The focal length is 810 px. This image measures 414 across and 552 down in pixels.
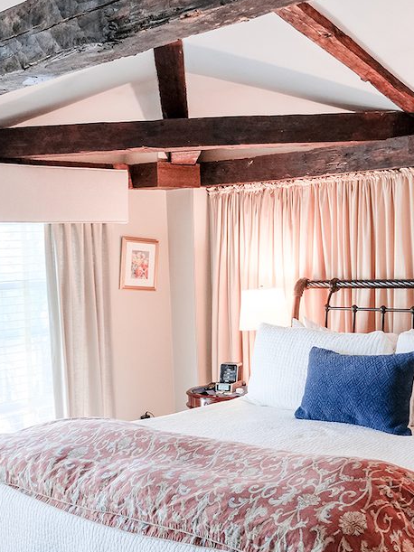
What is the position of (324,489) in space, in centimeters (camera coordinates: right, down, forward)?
(32, 59, 220)

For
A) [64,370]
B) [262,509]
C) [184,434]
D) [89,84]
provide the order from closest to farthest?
1. [262,509]
2. [184,434]
3. [89,84]
4. [64,370]

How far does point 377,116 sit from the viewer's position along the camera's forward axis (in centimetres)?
415

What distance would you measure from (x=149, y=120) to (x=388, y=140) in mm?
1237

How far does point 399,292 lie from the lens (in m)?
4.30

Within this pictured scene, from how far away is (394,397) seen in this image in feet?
11.0

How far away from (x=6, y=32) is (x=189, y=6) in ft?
2.28

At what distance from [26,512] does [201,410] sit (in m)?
1.33

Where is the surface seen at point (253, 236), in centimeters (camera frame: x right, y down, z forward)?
(29, -25, 509)

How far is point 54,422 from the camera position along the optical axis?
3.36 m

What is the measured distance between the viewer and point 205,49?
383cm

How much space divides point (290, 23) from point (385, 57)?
19.8 inches

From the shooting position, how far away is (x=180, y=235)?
18.0 ft

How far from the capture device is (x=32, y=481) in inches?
110

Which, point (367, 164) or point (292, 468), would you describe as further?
point (367, 164)

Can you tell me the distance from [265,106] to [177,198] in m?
1.21

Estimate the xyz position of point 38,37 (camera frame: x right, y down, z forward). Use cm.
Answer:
(-44, -63, 222)

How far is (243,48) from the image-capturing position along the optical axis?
12.3 ft

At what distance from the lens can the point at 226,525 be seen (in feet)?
7.21

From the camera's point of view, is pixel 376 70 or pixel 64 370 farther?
pixel 64 370

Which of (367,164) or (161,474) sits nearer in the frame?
(161,474)

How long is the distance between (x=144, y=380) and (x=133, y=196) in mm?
1225

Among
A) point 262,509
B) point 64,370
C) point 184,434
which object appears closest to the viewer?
point 262,509
